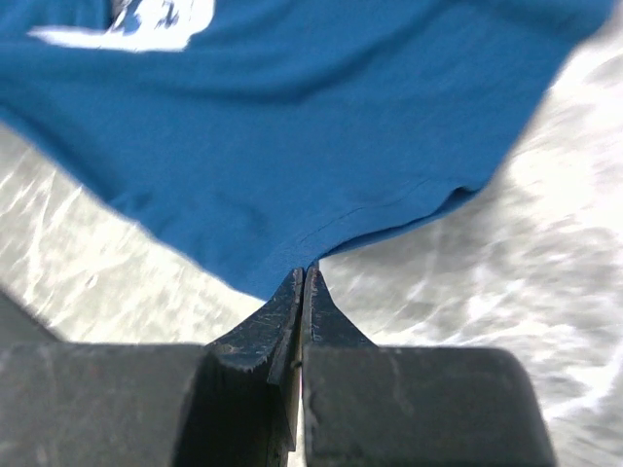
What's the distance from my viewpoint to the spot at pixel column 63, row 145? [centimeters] 36.3 centimeters
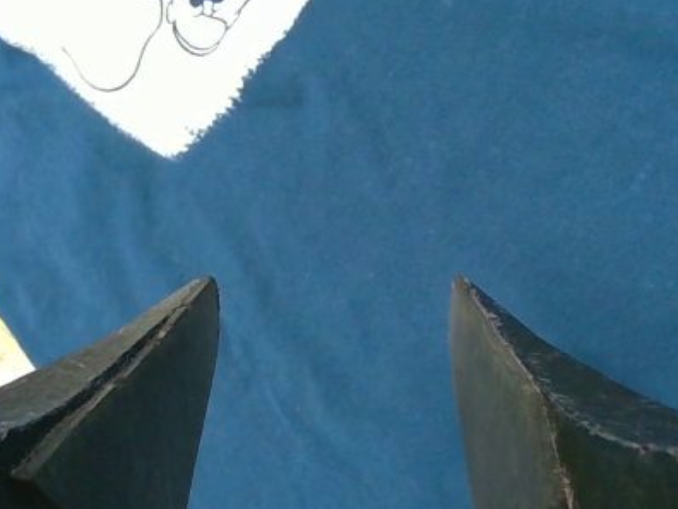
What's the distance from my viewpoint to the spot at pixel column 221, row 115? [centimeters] 26.2 centimeters
